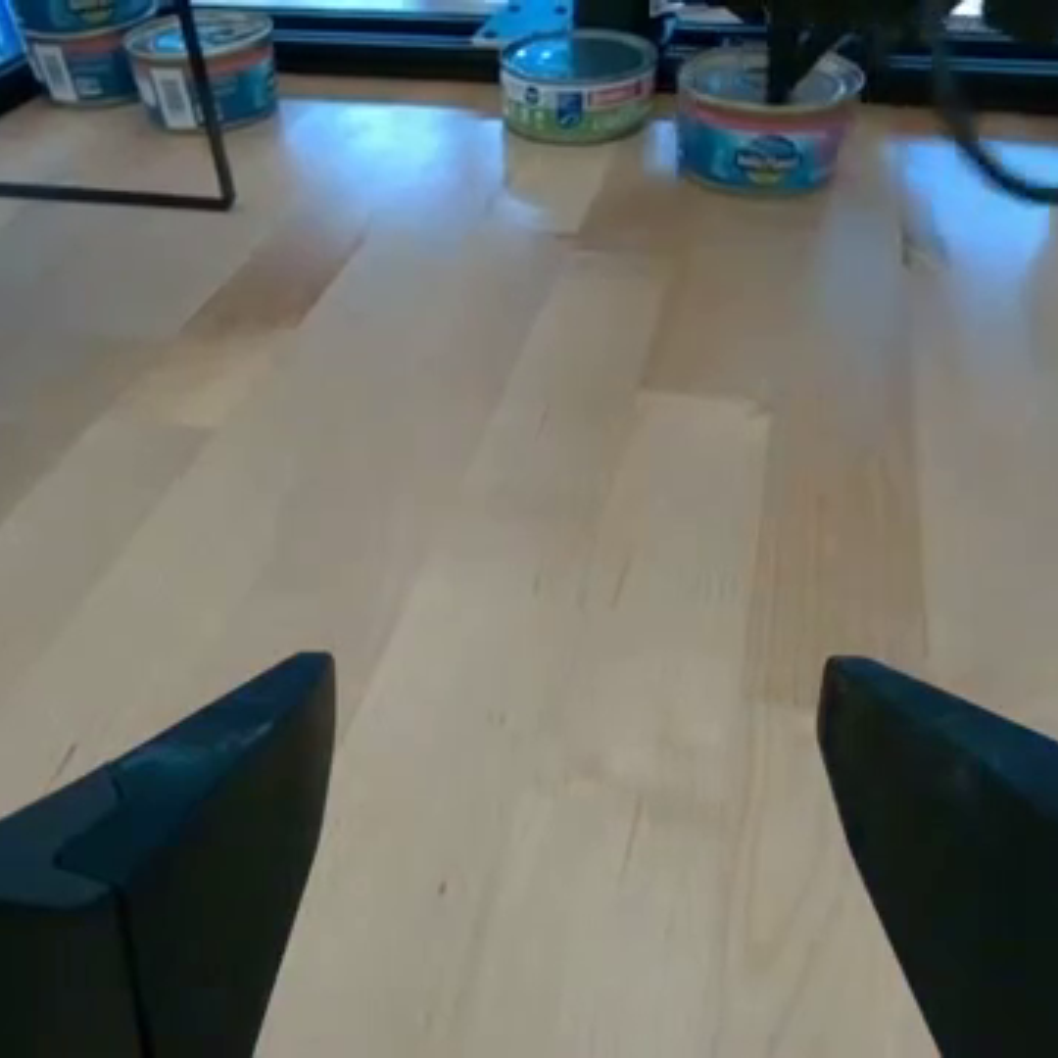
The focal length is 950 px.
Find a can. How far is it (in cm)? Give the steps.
Location: (574, 72)
Endpoints: (504, 86), (653, 86)
Apparent size = 653 - 504 = 149 px
Actual size ≈ 8.0 cm
Depth = focal length × actual size / apparent size = 950 × 8.0 / 149 = 51.0 cm
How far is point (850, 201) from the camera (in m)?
0.450
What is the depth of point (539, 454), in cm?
31.9
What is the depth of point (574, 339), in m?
0.371
